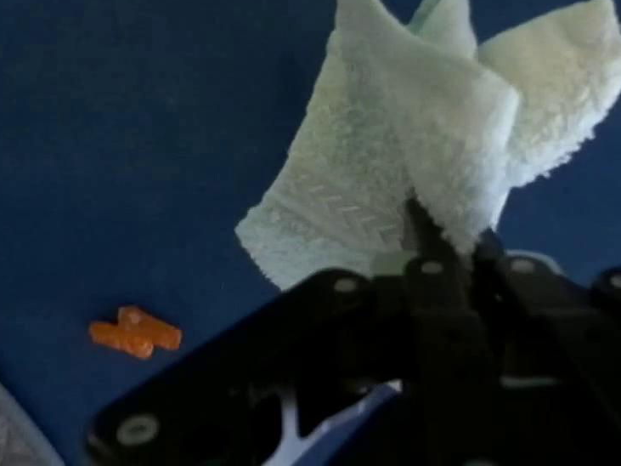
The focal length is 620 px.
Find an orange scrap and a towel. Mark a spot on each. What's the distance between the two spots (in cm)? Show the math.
Orange scrap: pixel (138, 322), depth ≈ 27.9 cm
Towel: pixel (448, 116), depth ≈ 14.3 cm
Difference in the image plane ≈ 14.0 cm
Depth difference = 27.9 - 14.3 = 13.6 cm
Distance = sqrt(difference in the image plane^2 + depth difference^2) = sqrt(14.0^2 + 13.6^2) = 19.5 cm
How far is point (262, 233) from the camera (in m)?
0.167
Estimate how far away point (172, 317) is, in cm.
28.5
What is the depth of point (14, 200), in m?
0.269
